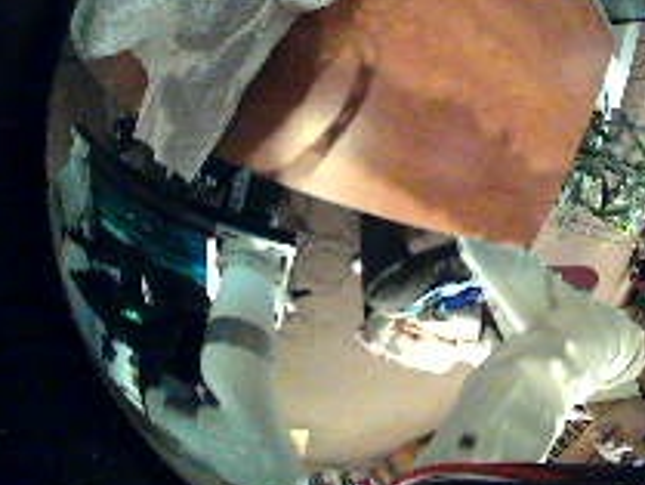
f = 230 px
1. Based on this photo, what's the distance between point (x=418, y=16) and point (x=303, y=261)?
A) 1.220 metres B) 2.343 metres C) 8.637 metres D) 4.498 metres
A
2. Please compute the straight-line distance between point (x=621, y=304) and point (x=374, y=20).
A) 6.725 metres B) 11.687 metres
A
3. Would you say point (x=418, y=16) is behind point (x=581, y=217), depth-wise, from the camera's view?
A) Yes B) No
B
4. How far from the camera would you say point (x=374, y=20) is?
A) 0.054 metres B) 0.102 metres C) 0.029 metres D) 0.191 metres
D
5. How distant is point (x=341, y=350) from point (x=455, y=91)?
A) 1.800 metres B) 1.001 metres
A
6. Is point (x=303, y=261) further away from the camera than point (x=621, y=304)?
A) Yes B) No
B
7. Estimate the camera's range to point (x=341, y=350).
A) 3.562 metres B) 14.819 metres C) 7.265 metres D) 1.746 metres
D
